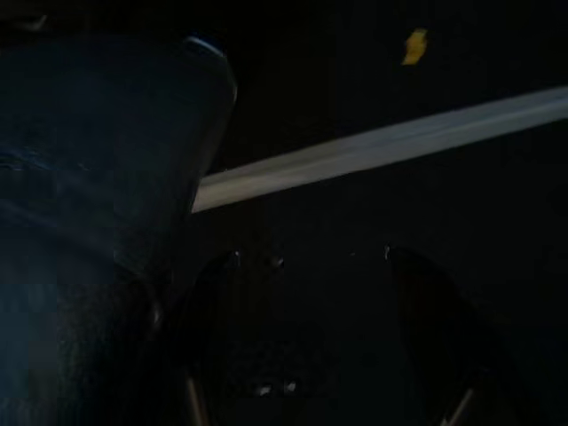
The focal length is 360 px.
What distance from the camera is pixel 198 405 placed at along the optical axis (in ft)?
0.212

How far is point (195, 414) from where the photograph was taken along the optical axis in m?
0.063

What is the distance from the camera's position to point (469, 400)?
2.49 inches
